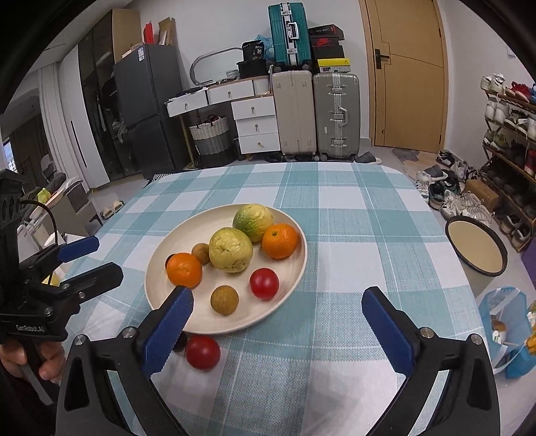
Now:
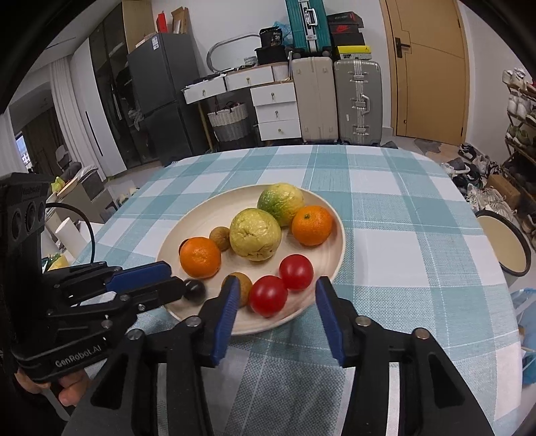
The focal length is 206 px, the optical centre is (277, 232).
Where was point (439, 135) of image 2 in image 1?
[417, 144]
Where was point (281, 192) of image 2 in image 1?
[252, 212]
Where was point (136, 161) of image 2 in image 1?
[119, 173]
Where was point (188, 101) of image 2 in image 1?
[170, 114]
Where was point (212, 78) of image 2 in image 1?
[195, 92]
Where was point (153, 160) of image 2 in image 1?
[136, 173]
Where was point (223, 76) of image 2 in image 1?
[205, 90]
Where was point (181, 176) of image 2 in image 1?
[164, 193]
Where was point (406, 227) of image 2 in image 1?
[368, 239]
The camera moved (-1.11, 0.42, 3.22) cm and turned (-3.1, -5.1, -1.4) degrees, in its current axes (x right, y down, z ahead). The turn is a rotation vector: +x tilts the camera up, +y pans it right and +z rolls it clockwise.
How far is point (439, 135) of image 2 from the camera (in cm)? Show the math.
Match in image 1: (417, 144)
Lens distortion: too large to triangulate
Estimated depth: about 149.1 cm
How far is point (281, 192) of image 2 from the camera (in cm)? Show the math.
Match in image 1: (252, 212)
Lens distortion: small
Without the rotation = (252, 212) rotated by (3.1, 5.1, 1.4) degrees = (271, 200)
Disparity in x = 271 - 281 = -10 px
Pixels from centre = 271 - 277 = -6 px
Depth = (focal length * move right - pixels from centre * move ahead) / disparity = (206 * (-1.11) - (-6) * 3.22) / (-10) = (-228.66 - (-19.32)) / (-10) = -209.34 / (-10) = 20.9 cm
